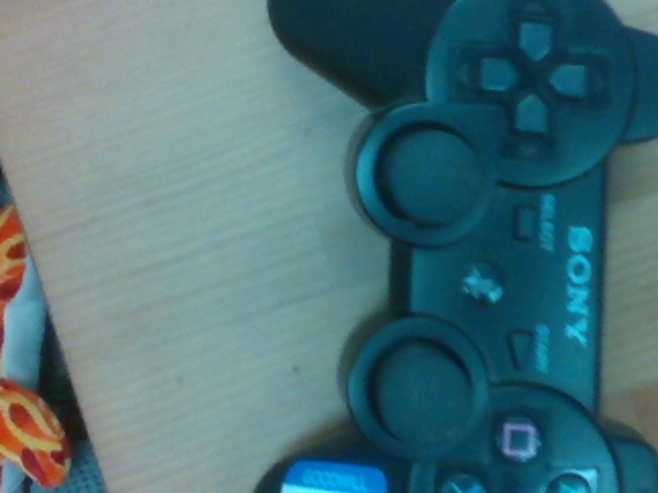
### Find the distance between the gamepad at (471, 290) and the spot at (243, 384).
6.6 centimetres.

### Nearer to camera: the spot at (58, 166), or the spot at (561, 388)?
The spot at (561, 388).

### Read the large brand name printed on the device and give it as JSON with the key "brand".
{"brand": "SONY"}

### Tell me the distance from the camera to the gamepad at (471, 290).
23.5 centimetres.

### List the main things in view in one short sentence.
A black game controller, a light wooden surface, a blue item with pale lettering at the bottom, and an orange patterned item at the left edge are in view.

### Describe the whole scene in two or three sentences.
A black Sony game controller lies sideways on a light wood-grain surface, with its directional pad near the top and a square button near the bottom. A bright blue patch with pale lettering shows at the bottom edge. At the left, beyond the edge of the surface, there is something with an orange, red and yellow pattern.

